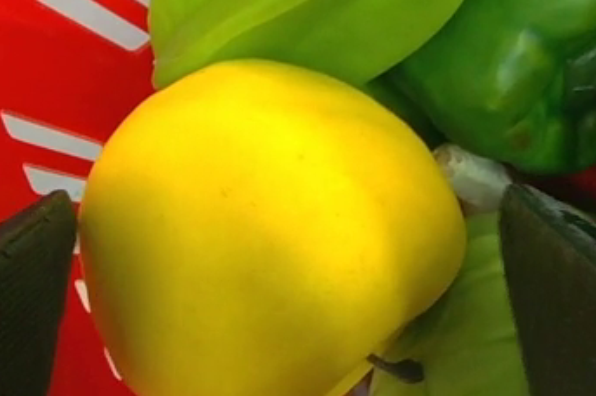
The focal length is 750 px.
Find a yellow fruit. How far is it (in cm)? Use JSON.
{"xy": [271, 219], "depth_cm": 12.9}
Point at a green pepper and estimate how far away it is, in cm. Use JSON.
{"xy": [532, 77], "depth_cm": 16.4}
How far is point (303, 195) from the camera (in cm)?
12.9
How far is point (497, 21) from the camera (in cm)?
16.2
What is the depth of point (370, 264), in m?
0.130
